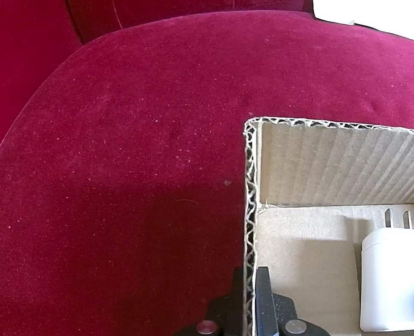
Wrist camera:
Estimate the camera's range to the spot at pixel x=307, y=281. (Unit: m) Reply in plain English.
In this image, the depth of the spot at pixel x=307, y=281 is roughly 0.133 metres.
Ranking the spot at pixel x=303, y=189 and the spot at pixel x=226, y=327 by distance from the camera, which comes out farther? Reply in plain English.
Of the spot at pixel x=303, y=189 and the spot at pixel x=226, y=327, the more distant from the viewpoint is the spot at pixel x=303, y=189.
Along the viewing direction, how far away is the spot at pixel x=155, y=278? (Unit: m) Reply in plain English.
The spot at pixel x=155, y=278 sits 0.171 metres from the camera.
How far from the camera would you say the spot at pixel x=385, y=212 is? (Unit: m) Reply in plain English.
The range from the camera to the spot at pixel x=385, y=212 is 0.145 metres.
Depth check: which is nearer the camera, the spot at pixel x=329, y=208 or the spot at pixel x=302, y=132? Reply in plain English.
Of the two, the spot at pixel x=329, y=208 and the spot at pixel x=302, y=132, the one nearest the camera is the spot at pixel x=302, y=132.
How long would a straight line from the spot at pixel x=302, y=132 to the spot at pixel x=329, y=208 be? (Unit: m) Reply in plain English.
The vector from the spot at pixel x=302, y=132 to the spot at pixel x=329, y=208 has a length of 0.066 metres.
Please determine how far apart the spot at pixel x=226, y=327 and the spot at pixel x=155, y=278 are. (Unit: m) Reply in plain English.
The Euclidean distance from the spot at pixel x=226, y=327 to the spot at pixel x=155, y=278 measures 0.111 metres.
Kindly provide the distance between the spot at pixel x=307, y=281 and the spot at pixel x=303, y=189. (Unit: m) Reply in plain English.
The estimated distance from the spot at pixel x=303, y=189 to the spot at pixel x=307, y=281 is 0.055 metres.
